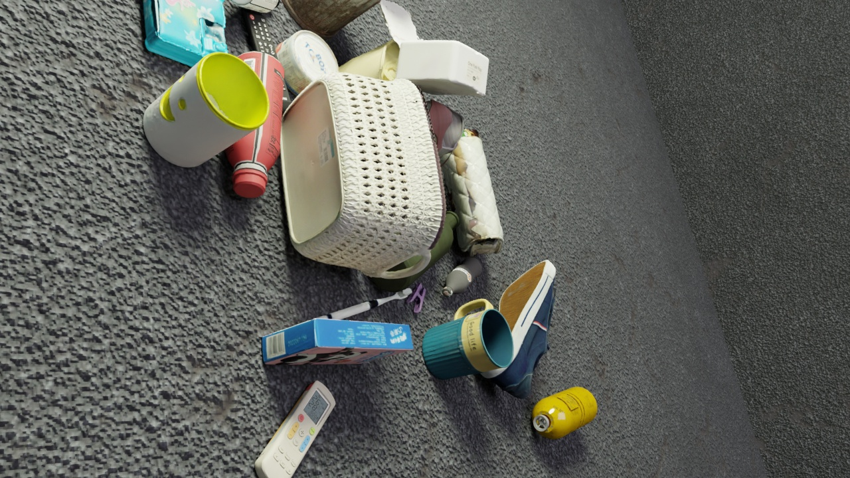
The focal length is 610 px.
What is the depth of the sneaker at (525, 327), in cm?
104.1
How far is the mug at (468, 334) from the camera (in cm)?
87.8
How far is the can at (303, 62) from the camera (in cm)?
83.6
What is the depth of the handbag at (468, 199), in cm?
101.4
